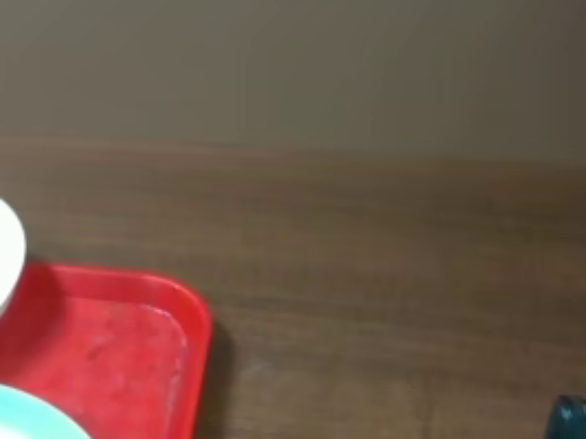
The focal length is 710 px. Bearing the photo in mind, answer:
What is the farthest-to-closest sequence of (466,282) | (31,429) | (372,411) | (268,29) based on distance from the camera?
(268,29) → (466,282) → (372,411) → (31,429)

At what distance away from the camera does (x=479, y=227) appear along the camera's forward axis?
0.534 m

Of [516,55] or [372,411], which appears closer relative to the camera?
[372,411]

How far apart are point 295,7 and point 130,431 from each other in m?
0.361

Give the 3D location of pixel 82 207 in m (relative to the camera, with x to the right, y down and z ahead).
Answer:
(-0.157, -0.009, 0.514)

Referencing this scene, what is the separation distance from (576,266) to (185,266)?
0.256m

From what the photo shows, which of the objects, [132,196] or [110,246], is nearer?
[110,246]

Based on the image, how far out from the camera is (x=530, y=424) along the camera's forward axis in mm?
367

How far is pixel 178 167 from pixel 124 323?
212 millimetres

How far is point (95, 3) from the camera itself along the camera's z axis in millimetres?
560

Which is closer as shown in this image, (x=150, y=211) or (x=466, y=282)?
(x=466, y=282)

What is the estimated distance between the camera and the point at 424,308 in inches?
17.43

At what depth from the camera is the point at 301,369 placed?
38.6 cm

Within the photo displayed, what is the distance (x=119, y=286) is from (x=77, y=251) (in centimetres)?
6.8

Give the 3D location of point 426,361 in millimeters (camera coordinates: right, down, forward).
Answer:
(70, 75, 401)

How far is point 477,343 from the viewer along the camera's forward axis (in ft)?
1.371

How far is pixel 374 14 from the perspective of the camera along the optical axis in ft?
1.856

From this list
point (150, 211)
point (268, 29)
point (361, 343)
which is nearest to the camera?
point (361, 343)

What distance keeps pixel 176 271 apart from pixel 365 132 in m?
0.237

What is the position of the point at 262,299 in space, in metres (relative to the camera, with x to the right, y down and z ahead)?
(-0.020, 0.048, 0.435)

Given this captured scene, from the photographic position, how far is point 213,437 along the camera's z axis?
1.112ft

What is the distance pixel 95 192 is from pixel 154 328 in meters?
0.181

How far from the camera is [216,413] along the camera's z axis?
351mm
